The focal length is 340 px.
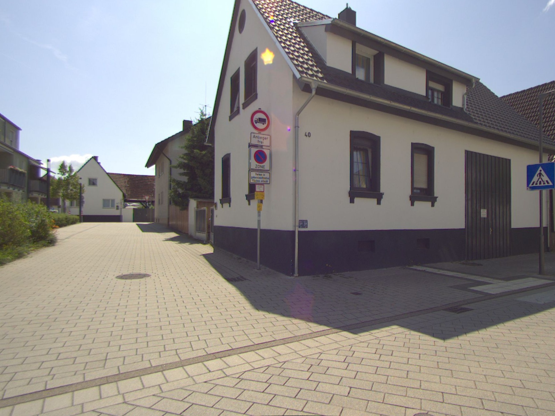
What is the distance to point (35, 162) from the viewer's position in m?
32.9

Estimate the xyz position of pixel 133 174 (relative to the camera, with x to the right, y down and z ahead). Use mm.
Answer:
(-29231, -6629, 71618)

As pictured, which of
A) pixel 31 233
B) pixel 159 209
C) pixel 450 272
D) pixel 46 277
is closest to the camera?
pixel 46 277

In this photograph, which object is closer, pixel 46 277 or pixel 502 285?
pixel 502 285

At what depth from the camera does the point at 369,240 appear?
32.6ft

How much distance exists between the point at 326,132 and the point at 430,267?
5021 millimetres

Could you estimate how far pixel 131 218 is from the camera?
170 ft

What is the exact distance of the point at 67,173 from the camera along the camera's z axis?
3761cm

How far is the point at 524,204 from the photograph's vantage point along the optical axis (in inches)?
582

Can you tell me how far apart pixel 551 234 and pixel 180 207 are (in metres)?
20.4

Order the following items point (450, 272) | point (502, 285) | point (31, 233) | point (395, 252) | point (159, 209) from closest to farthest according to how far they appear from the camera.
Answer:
point (502, 285)
point (450, 272)
point (395, 252)
point (31, 233)
point (159, 209)

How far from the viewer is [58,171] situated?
1448 inches

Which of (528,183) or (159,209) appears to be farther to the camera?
(159,209)

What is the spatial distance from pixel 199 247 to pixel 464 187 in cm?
1065

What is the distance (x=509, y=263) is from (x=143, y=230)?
884 inches

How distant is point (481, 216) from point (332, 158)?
25.5ft

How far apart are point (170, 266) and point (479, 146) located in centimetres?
1203

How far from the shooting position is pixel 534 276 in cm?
872

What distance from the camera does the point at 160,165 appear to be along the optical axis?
34.7 m

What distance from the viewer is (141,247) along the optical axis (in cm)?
1404

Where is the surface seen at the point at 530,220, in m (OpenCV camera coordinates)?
(11.66, 0.56, 15.01)

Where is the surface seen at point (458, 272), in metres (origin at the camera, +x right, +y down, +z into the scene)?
(5.10, 1.74, 9.31)

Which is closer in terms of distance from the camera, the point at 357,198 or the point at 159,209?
the point at 357,198
